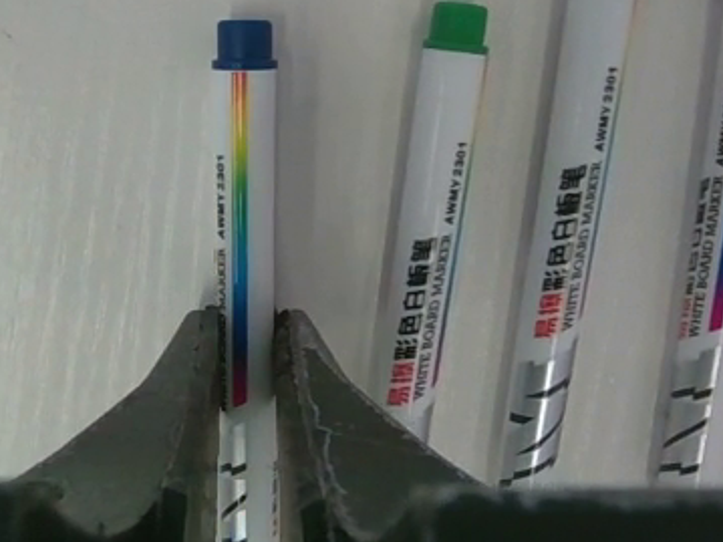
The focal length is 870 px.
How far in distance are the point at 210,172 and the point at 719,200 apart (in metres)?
0.088

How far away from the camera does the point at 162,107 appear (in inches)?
5.53

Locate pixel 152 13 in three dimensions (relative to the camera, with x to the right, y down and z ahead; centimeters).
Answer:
(-3.4, -4.2, 13.6)

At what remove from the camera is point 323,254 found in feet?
0.500

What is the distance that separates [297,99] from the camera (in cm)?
14.4

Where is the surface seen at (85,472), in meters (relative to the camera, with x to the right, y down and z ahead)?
(-0.025, 0.018, 0.078)

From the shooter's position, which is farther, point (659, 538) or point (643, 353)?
point (643, 353)

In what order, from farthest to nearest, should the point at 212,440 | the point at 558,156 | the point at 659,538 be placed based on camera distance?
the point at 558,156
the point at 212,440
the point at 659,538

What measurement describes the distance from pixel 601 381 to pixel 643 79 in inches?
2.17

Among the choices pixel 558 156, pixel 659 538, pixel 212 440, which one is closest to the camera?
pixel 659 538

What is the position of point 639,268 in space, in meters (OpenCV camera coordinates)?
(0.049, -0.001, 0.164)

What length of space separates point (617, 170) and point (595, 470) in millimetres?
57

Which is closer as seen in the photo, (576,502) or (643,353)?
(576,502)

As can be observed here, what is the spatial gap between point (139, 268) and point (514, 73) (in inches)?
2.83

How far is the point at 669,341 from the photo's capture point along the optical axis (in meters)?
0.169

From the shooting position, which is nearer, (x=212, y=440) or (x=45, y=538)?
(x=45, y=538)

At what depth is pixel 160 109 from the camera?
14.0 cm

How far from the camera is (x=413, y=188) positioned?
0.145 meters

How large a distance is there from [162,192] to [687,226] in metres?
0.094

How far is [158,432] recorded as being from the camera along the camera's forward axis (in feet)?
0.297

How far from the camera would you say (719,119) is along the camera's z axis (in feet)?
0.505

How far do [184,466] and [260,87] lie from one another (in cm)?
6.8

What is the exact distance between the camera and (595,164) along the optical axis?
0.148 metres
